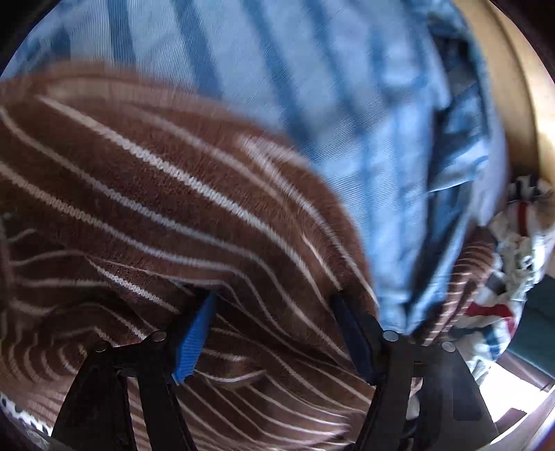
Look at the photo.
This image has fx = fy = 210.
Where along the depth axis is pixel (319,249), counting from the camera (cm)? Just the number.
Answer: 10.1
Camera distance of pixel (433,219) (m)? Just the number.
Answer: 0.153
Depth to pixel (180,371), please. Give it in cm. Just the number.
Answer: 6.3
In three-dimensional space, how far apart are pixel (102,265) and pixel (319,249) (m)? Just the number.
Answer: 0.105
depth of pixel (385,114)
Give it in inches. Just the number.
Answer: 4.2
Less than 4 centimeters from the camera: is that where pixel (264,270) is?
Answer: No
